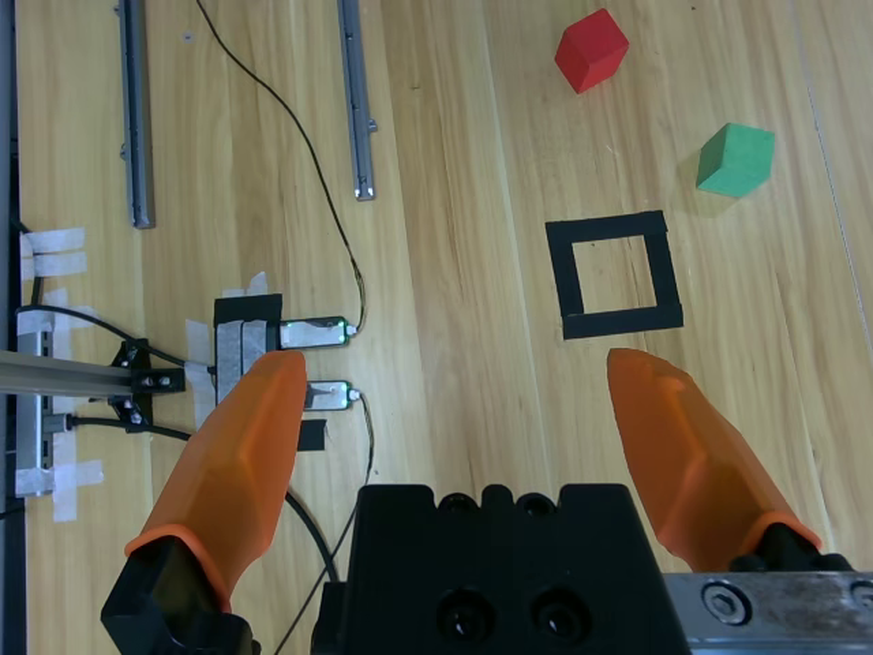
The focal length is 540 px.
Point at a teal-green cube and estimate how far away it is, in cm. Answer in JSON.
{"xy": [735, 160], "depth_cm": 42.2}
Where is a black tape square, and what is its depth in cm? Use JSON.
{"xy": [611, 272], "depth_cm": 45.1}
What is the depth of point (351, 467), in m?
0.426
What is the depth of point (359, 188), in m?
0.444
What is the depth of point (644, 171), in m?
0.463
